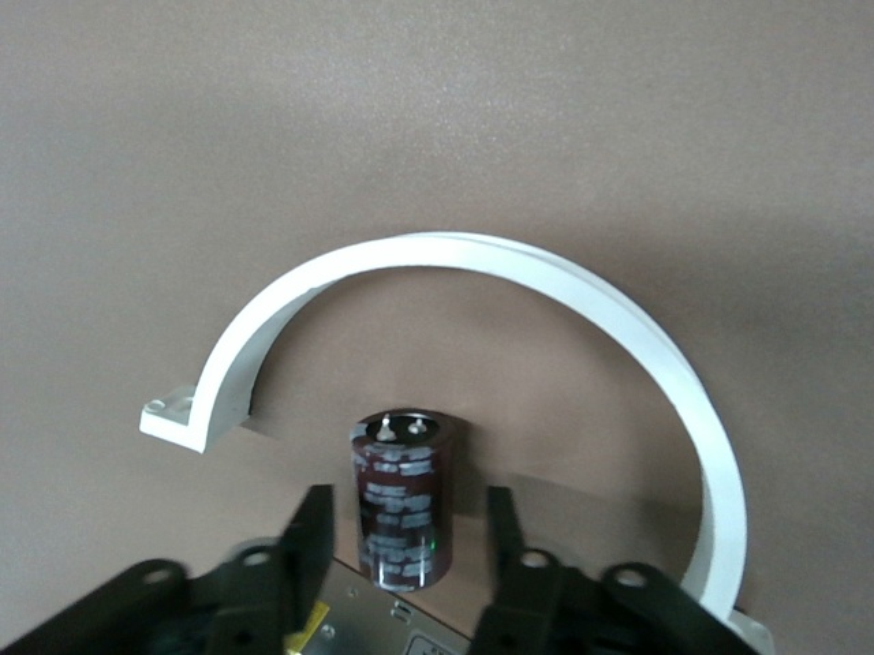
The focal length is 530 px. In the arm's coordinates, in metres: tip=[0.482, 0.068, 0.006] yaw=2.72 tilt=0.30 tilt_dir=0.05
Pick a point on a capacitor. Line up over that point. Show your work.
Capacitor: at (402, 446)
Where the gripper would land: (408, 533)
Gap right in the picture ≈ 0.003 m
Gap up in the picture ≈ 0.034 m
Picture right, in the arm's axes = (cos(yaw), sin(yaw)) = (cos(2.72), sin(2.72)) = (-0.912, 0.409)
Picture up, in the arm's axes = (-sin(yaw), cos(yaw)) = (-0.409, -0.912)
Move = gap right × picture right + gap up × picture up = 0.003 × (-0.912, 0.409) + 0.034 × (-0.409, -0.912) = (-0.017, -0.030) m
New position = tip + move = (0.482, 0.068) + (-0.017, -0.030) = (0.465, 0.038) m
Length of the move = √((-0.017)² + (-0.030)²) = 0.034 m
Already lined up (within 0.02 m)? 0.034 ≥ 0.02, so no
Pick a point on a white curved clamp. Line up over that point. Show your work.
White curved clamp: at (201, 412)
Where the gripper would land: (408, 533)
Gap right in the picture ≈ -0.061 m
Gap up in the picture ≈ 0.039 m
Picture right, in the arm's axes = (cos(yaw), sin(yaw)) = (cos(2.72), sin(2.72)) = (-0.912, 0.409)
Picture up, in the arm's axes = (-sin(yaw), cos(yaw)) = (-0.409, -0.912)
Move = gap right × picture right + gap up × picture up = -0.061 × (-0.912, 0.409) + 0.039 × (-0.409, -0.912) = (0.040, -0.061) m
New position = tip + move = (0.482, 0.068) + (0.040, -0.061) = (0.522, 0.007) m
Length of the move = √(0.040² + (-0.061)²) = 0.073 m
Already lined up (within 0.02 m)? 0.073 ≥ 0.02, so no
